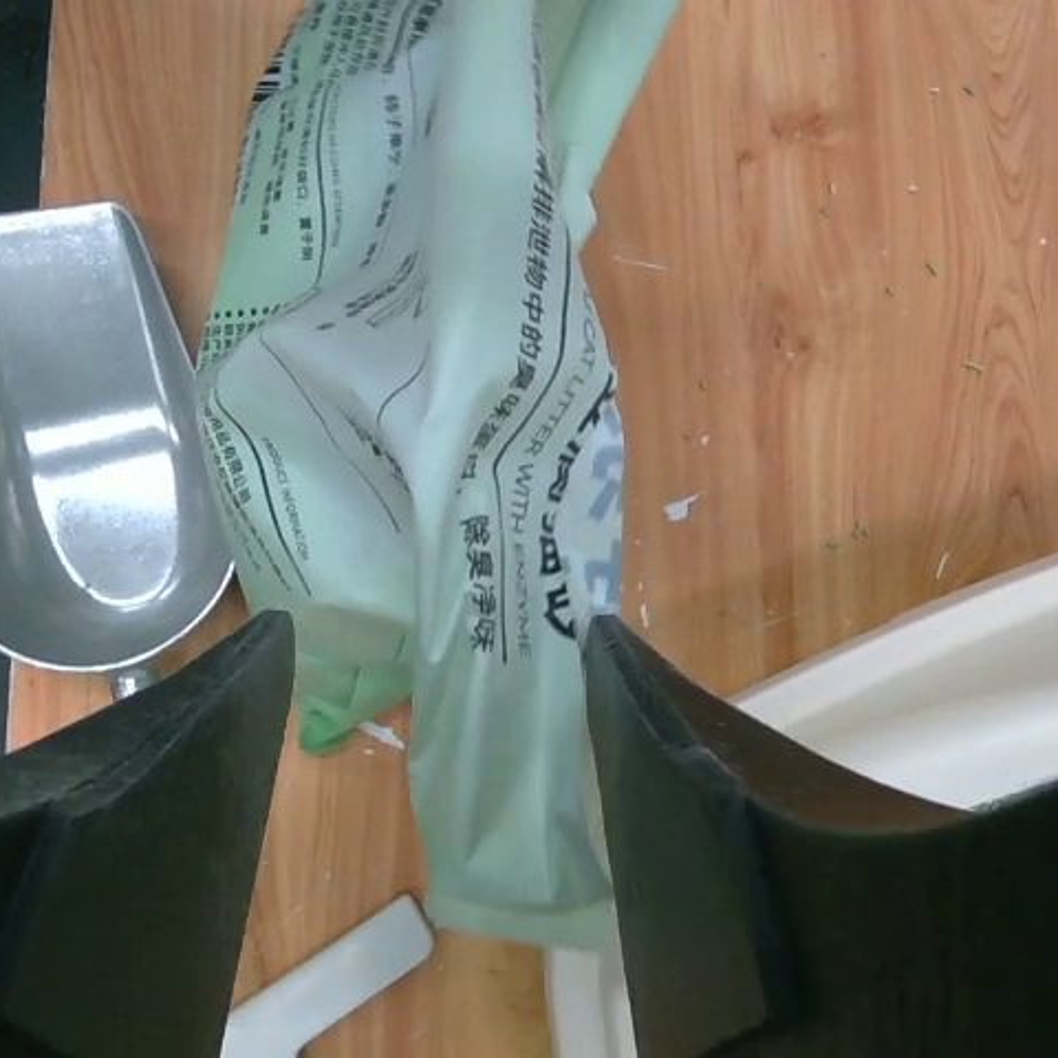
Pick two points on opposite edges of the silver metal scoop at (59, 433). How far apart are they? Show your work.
Actual span ≈ 13.8 cm
Opposite edges: (15, 214), (108, 672)
Apparent span = √((108 - 15)² + (672 - 214)²) = 467 px
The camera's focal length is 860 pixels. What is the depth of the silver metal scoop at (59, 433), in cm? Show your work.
Distance from the camera = focal length · actual span / apparent span = 860 · 13.8 / 467 = 25.4 cm
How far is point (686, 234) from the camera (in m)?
0.330
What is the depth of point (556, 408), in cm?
13.4
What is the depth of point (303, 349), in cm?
15.3
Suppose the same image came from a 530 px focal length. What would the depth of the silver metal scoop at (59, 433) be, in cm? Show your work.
Distance from the camera = focal length · actual span / apparent span = 530 · 13.8 / 467 = 15.7 cm
